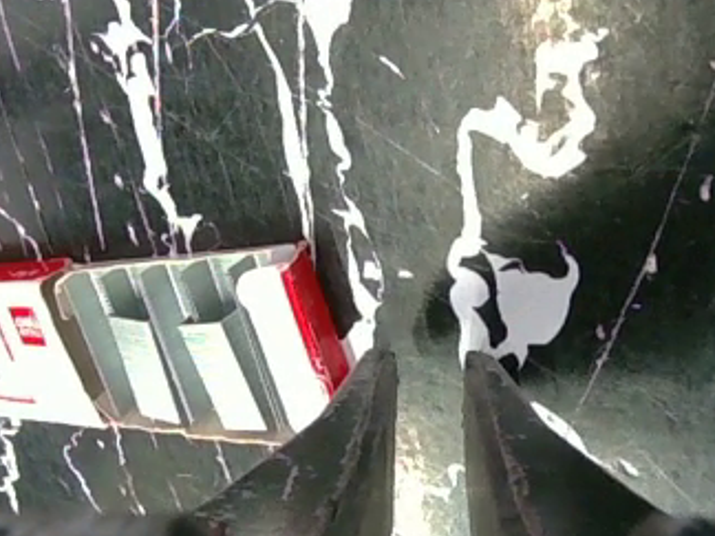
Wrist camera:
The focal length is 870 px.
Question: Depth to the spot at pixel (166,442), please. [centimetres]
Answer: around 21.8 centimetres

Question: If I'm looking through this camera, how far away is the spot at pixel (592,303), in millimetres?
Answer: around 132 millimetres

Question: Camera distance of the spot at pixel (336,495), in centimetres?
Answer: around 8.6 centimetres

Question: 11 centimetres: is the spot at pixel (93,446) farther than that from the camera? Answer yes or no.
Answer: yes

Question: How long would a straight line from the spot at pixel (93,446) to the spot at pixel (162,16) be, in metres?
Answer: around 0.129 metres

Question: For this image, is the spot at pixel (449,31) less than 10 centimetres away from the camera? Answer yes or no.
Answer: no

